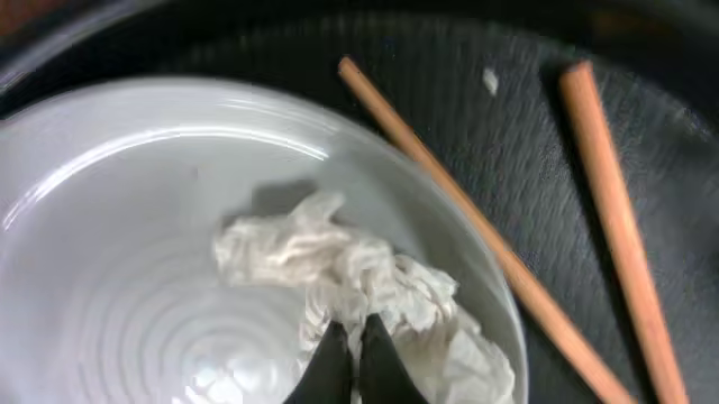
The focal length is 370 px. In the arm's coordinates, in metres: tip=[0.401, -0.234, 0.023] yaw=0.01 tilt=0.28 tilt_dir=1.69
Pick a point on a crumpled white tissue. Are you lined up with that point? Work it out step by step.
Crumpled white tissue: at (357, 278)
Where the gripper would land: (359, 293)
Offset right in the picture ≈ -0.001 m
Offset up in the picture ≈ 0.010 m
Picture right, in the arm's axes = (cos(yaw), sin(yaw)) = (cos(0.01), sin(0.01)) = (1.000, 0.010)
Picture up, in the arm's axes = (-sin(yaw), cos(yaw)) = (-0.010, 1.000)
Move = offset right * picture right + offset up * picture up = -0.001 * (1.000, 0.010) + 0.010 * (-0.010, 1.000) = (-0.001, 0.010) m
New position = tip + move = (0.401, -0.234) + (-0.001, 0.010) = (0.400, -0.224) m
Length of the move = sqrt((-0.001)^2 + 0.010^2) = 0.010 m
Lined up (within 0.02 m)? 0.010 < 0.02, so yes
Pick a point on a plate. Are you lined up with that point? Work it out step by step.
Plate: at (136, 258)
Where the gripper would land: (359, 293)
Offset right in the picture ≈ -0.071 m
Offset up in the picture ≈ 0.012 m
Picture right, in the arm's axes = (cos(yaw), sin(yaw)) = (cos(0.01), sin(0.01)) = (1.000, 0.010)
Picture up, in the arm's axes = (-sin(yaw), cos(yaw)) = (-0.010, 1.000)
Move = offset right * picture right + offset up * picture up = -0.071 * (1.000, 0.010) + 0.012 * (-0.010, 1.000) = (-0.071, 0.011) m
New position = tip + move = (0.401, -0.234) + (-0.071, 0.011) = (0.330, -0.223) m
Length of the move = sqrt((-0.071)^2 + 0.011^2) = 0.072 m
Lined up (within 0.02 m)? 0.072 >= 0.02, so no
